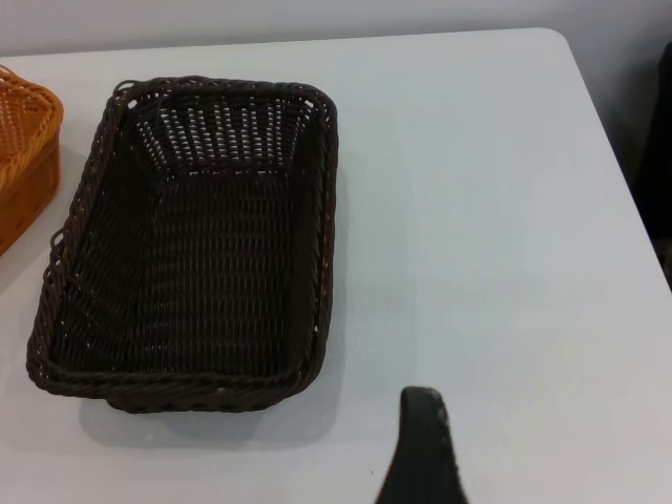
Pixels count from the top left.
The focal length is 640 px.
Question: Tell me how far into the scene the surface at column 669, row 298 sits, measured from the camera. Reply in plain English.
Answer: In camera coordinates, the surface at column 669, row 298 has a depth of 576 mm.

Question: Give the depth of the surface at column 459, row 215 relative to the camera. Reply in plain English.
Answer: The surface at column 459, row 215 is at a depth of 632 mm.

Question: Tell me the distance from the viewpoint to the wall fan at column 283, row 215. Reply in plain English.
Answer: I can't tell, because I don't see any wall fan.

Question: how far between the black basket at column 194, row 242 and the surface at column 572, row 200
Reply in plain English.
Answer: Going straight from the black basket at column 194, row 242 to the surface at column 572, row 200 covers 375 mm.

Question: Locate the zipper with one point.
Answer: I can't spot any zipper.

